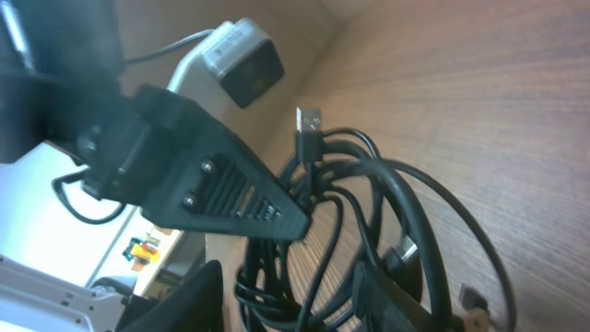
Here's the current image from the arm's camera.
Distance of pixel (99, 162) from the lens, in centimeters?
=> About 14.9 cm from the camera.
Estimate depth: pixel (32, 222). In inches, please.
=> Maybe 85.1 in.
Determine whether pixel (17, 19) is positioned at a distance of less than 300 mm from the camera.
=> Yes.
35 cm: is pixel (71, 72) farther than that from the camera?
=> No.
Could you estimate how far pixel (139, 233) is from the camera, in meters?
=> Around 2.327 m.
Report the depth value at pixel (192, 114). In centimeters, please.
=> Depth: 15.5 cm.
